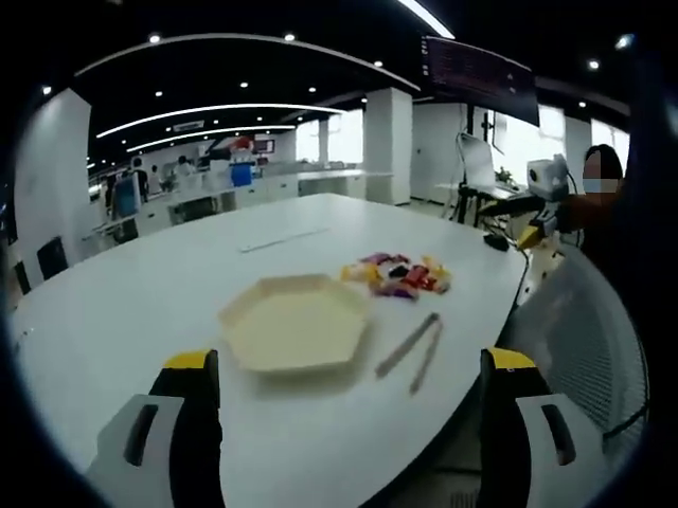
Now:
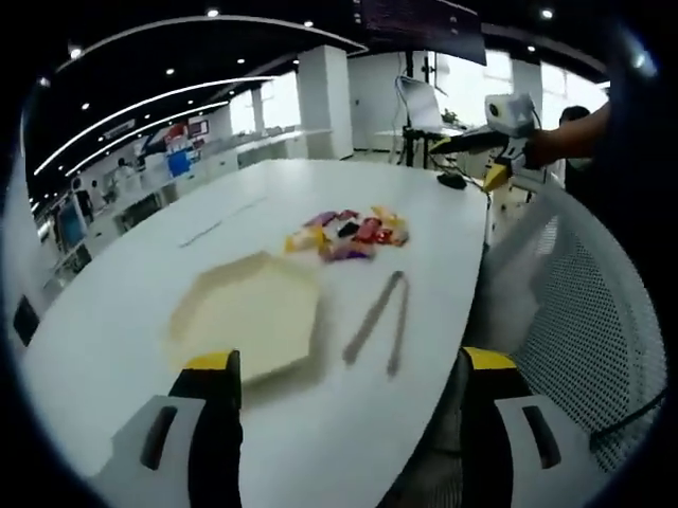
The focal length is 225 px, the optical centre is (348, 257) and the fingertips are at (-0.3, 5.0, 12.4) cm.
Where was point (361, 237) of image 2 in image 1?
[409, 280]
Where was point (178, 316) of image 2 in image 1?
[233, 308]
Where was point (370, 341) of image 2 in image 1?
[401, 364]
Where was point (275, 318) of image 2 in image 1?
[324, 329]
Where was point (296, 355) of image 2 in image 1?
[336, 358]
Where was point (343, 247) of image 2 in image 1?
[392, 285]
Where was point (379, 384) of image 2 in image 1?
[401, 399]
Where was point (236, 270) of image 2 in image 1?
[295, 283]
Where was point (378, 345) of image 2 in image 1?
[407, 368]
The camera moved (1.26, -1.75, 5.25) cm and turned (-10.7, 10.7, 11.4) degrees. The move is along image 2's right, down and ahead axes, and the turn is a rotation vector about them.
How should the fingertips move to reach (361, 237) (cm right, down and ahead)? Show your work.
Same point in image 1: (409, 280)
Lens distortion: small
Without the rotation = (409, 280) rotated by (10.7, -10.7, -11.4) degrees = (365, 230)
Parallax in y = 230 − 237 = -7 px, too small to triangulate
Depth ≈ 37.3 cm
Right of the camera = (x − centre x) × depth ÷ focal length = (361 − 348) × 37.3 ÷ 225 = 2.2 cm
Down from the camera = (y − centre y) × depth ÷ focal length = (237 − 257) × 37.3 ÷ 225 = -3.3 cm
From the fingertips = (right, down, depth) − fingertips = (2.2, -3.3, 37.3) − (-0.3, 5.0, 12.4) = (2.5, -8.3, 24.9) cm
Would closing now pinch that exact spot? no
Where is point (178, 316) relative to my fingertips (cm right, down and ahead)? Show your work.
Same point in image 1: (233, 308)
Lens distortion: too large to triangulate
Depth ≈ 22.6 cm
Right of the camera ≈ -22.4 cm
Down from the camera ≈ 7.9 cm
From the fingertips = (right, down, depth) − fingertips = (-22.4, 7.9, 22.6) − (-0.3, 5.0, 12.4) = (-22.1, 2.9, 10.2) cm
Would closing now pinch that exact spot? no
